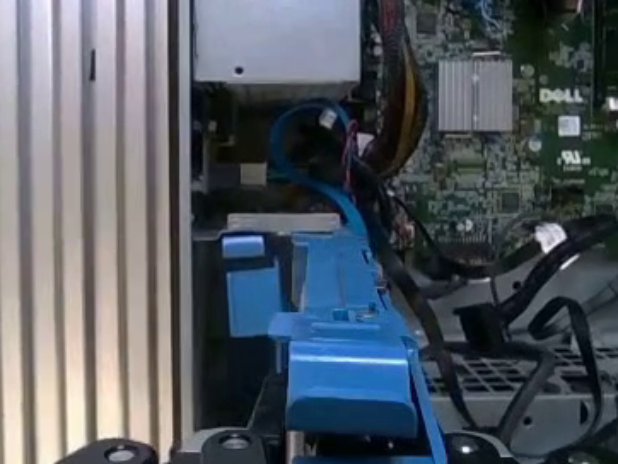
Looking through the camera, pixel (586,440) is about 33.0 cm away.
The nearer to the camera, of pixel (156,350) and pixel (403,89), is pixel (403,89).
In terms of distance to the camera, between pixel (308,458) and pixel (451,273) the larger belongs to pixel (451,273).
